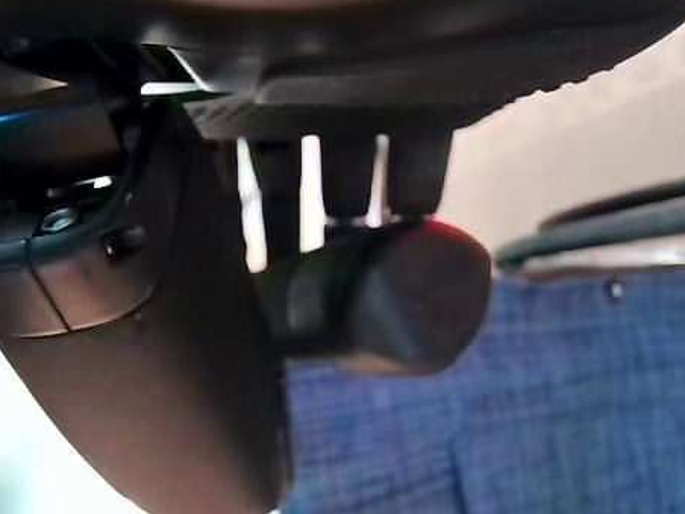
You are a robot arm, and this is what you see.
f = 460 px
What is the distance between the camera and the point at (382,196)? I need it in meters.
Around 0.144 meters.
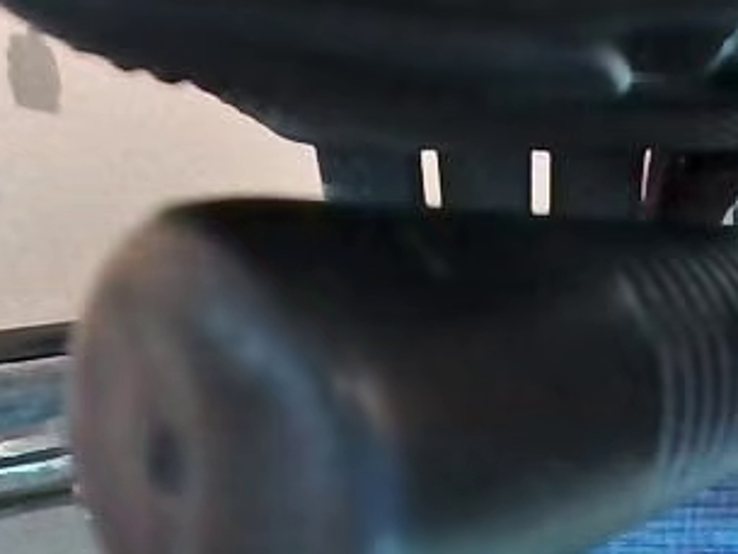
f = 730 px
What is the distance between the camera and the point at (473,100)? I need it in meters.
Around 0.066 meters.
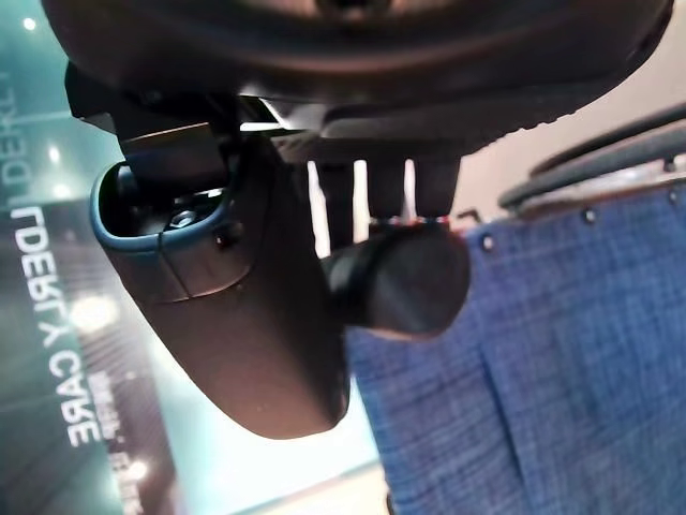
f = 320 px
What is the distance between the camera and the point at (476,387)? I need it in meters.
Around 0.253 meters.
